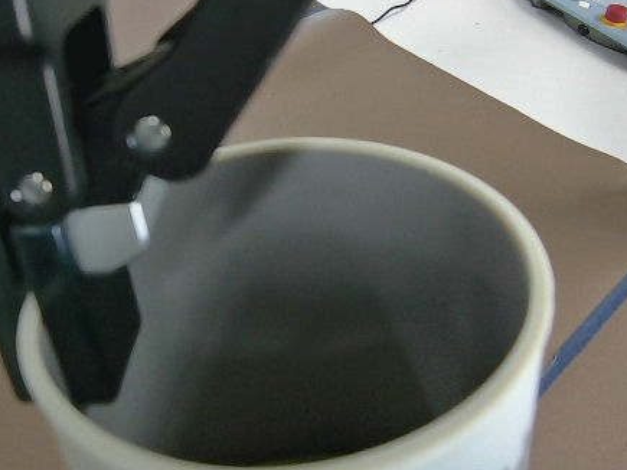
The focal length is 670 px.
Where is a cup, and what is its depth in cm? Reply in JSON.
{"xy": [346, 297], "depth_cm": 16.6}
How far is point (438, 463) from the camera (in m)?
0.08
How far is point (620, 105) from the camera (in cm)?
80.3
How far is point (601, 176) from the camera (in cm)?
54.0
